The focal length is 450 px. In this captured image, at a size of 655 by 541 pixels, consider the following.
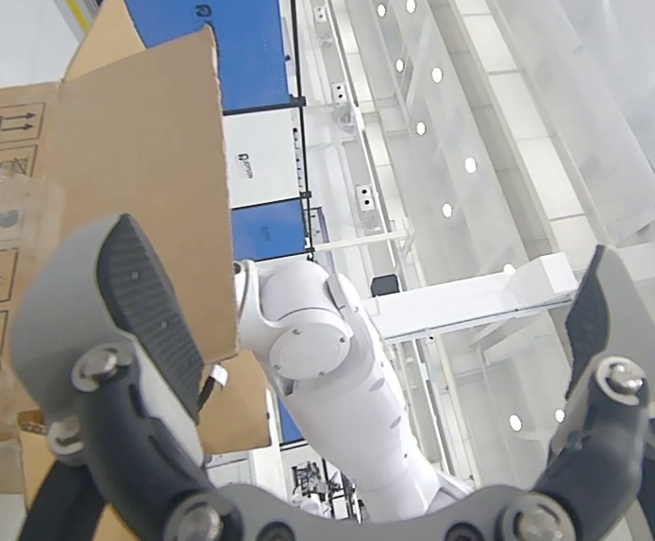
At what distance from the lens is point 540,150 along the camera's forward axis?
5.220m

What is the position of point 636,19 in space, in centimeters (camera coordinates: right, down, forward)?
(315.9, -256.9, 405.8)

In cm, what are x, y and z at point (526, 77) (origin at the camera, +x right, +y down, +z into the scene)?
(257.7, -250.1, 545.3)

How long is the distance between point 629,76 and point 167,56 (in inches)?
218.99

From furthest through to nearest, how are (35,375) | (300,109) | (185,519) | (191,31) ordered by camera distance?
(300,109) > (191,31) > (35,375) > (185,519)

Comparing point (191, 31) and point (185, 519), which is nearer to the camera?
point (185, 519)

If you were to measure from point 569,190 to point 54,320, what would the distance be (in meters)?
5.904

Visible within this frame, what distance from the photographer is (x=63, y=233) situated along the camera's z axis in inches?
10.70

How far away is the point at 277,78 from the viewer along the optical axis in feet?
9.910

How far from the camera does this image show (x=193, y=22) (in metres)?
2.525

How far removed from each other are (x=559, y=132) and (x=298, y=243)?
11.310ft

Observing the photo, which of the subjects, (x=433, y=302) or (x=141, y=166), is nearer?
(x=141, y=166)

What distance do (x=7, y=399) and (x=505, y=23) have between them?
6786 mm

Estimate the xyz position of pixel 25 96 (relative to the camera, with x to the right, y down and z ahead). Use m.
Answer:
(-0.211, -0.120, 0.316)

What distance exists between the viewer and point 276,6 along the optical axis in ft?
8.187

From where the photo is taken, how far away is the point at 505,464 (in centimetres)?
638.7

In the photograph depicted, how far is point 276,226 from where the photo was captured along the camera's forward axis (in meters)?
4.777

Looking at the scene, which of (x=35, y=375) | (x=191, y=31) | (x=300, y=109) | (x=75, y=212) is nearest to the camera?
(x=35, y=375)

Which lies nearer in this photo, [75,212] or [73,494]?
[73,494]

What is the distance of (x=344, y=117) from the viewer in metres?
7.216

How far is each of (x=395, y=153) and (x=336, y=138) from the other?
106.3 centimetres

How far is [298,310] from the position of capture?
0.416 metres

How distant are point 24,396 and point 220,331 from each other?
102 mm
